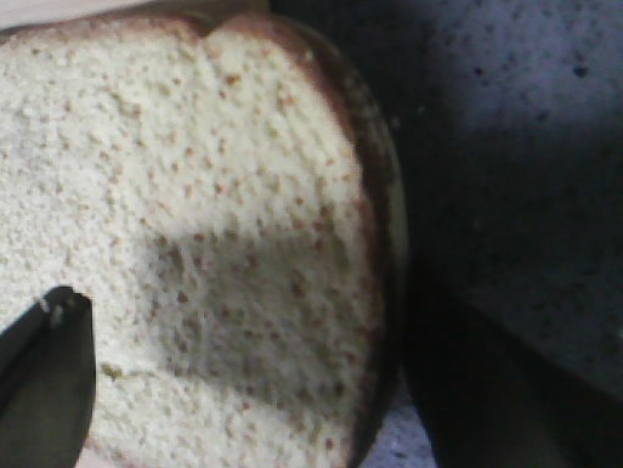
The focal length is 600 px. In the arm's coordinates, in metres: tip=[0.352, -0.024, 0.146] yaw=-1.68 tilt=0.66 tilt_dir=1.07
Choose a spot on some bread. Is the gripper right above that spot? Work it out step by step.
Bread: at (163, 164)
Where the gripper would land: (258, 319)
Gap right in the image ≈ -0.023 m
Gap up in the image ≈ 0.030 m
Image right, in the arm's axes = (cos(yaw), sin(yaw)) = (cos(-1.68), sin(-1.68)) = (-0.109, -0.994)
Image up, in the arm's axes = (-sin(yaw), cos(yaw)) = (0.994, -0.109)
Move = gap right × image right + gap up × image up = -0.023 × (-0.109, -0.994) + 0.030 × (0.994, -0.109) = (0.032, 0.020) m
New position = tip + move = (0.352, -0.024) + (0.032, 0.020) = (0.384, -0.004) m
Length of the move = √(0.032² + 0.020²) = 0.038 m
Lined up (within 0.02 m)? 0.038 ≥ 0.02, so no
